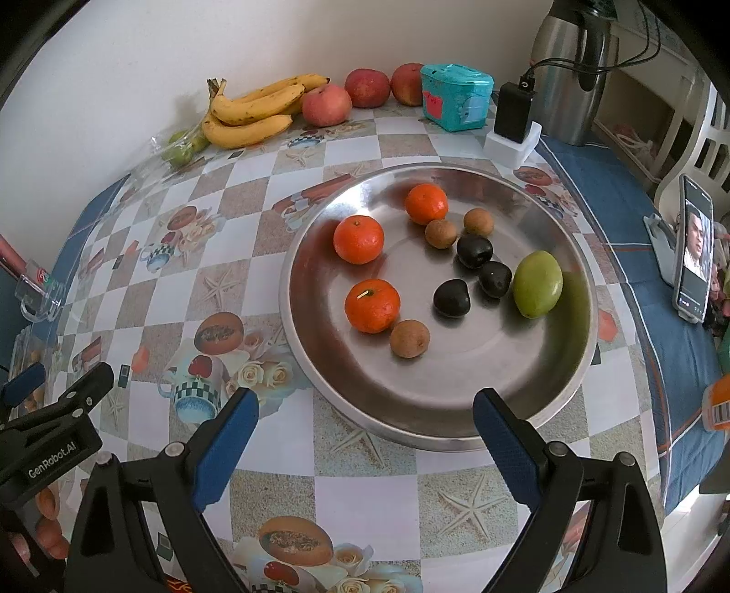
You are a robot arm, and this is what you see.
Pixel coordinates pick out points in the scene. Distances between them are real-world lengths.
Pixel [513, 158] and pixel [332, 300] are 264 mm apart.
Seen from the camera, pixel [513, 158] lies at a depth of 254 mm.
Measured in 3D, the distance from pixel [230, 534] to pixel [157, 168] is 610 mm.
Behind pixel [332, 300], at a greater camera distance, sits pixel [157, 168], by 179 mm.
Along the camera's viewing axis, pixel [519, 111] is 208 mm out.
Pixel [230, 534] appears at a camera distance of 142 mm.
